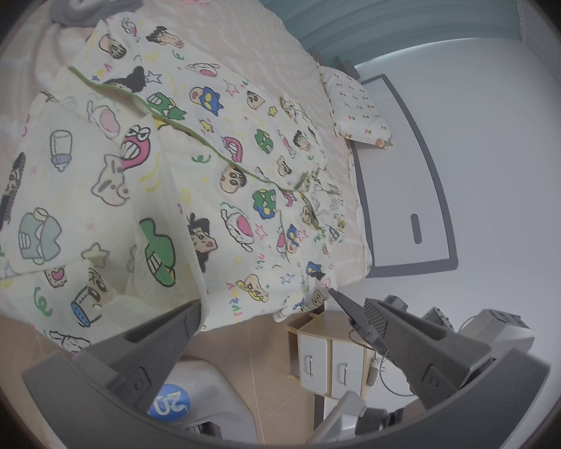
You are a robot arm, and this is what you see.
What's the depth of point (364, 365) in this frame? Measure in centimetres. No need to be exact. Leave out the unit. 53
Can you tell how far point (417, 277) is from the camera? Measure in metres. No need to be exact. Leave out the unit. 0.62
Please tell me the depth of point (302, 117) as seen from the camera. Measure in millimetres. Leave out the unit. 380
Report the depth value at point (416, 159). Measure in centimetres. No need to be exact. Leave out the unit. 70
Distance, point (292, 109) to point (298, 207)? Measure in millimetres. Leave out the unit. 238
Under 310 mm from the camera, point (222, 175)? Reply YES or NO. YES.
